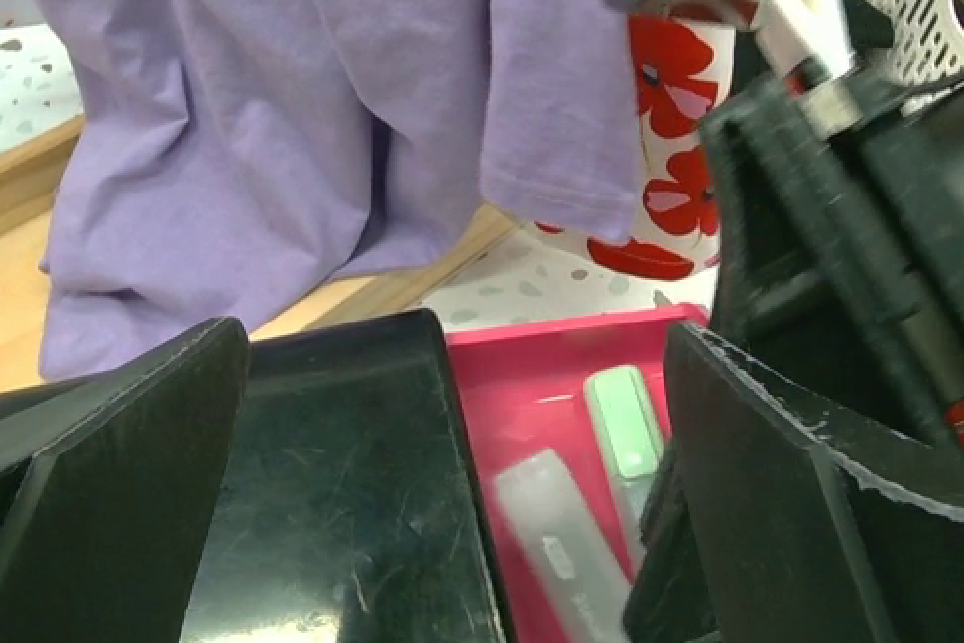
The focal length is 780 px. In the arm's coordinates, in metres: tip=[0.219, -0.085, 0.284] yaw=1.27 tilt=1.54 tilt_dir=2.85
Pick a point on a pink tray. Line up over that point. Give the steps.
Pink tray: at (520, 374)
Spot straight below the gripper: (469, 506)
Error right in the picture ~ 0.017 m
Error up in the picture ~ 0.068 m
Picture right, in the arm's axes = (cos(yaw), sin(yaw)) = (cos(1.27), sin(1.27)) = (0.296, 0.955)
Picture up, in the arm's axes = (-sin(yaw), cos(yaw)) = (-0.955, 0.296)
Move = error right * picture right + error up * picture up = 0.017 * (0.296, 0.955) + 0.068 * (-0.955, 0.296) = (-0.060, 0.036) m
Target = tip + move = (0.219, -0.085) + (-0.060, 0.036) = (0.159, -0.049) m
Length of the move = sqrt((-0.060)**2 + 0.036**2) = 0.070 m
Lined up already (within 0.02 m)? 0.070 >= 0.02, so no
